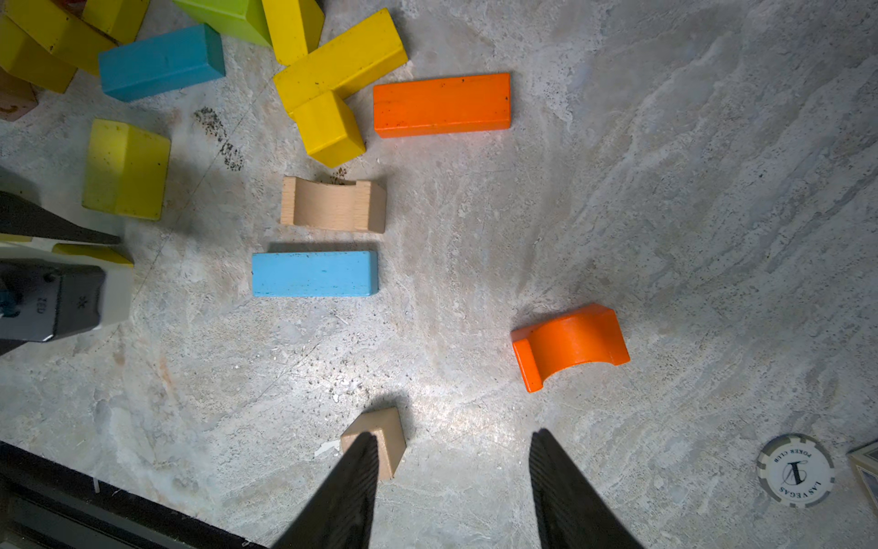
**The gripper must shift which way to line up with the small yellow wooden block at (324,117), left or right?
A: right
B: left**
B

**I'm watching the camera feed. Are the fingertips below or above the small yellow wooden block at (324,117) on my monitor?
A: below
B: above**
A

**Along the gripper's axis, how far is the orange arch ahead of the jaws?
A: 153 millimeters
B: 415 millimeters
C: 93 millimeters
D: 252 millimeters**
C

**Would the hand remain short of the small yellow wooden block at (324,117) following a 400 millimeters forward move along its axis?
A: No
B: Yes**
A

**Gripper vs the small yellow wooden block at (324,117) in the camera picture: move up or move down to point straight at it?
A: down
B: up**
B

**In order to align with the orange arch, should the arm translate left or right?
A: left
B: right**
B

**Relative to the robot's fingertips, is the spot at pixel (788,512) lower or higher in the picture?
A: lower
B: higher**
A

